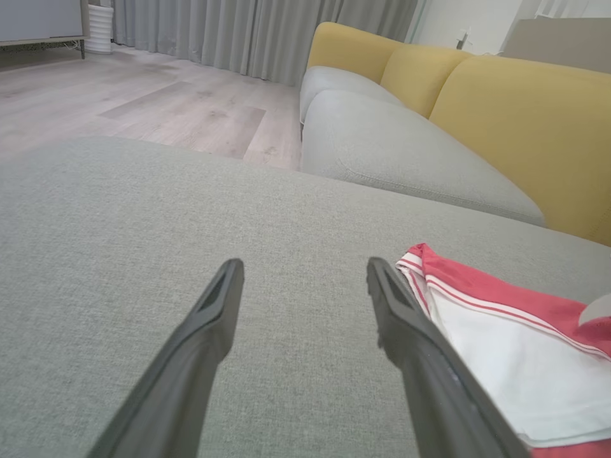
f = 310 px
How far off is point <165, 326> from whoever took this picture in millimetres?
200 mm

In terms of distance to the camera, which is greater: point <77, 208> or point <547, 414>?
Point <77, 208>

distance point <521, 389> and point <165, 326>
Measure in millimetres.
245 mm

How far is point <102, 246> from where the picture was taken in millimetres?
243 mm

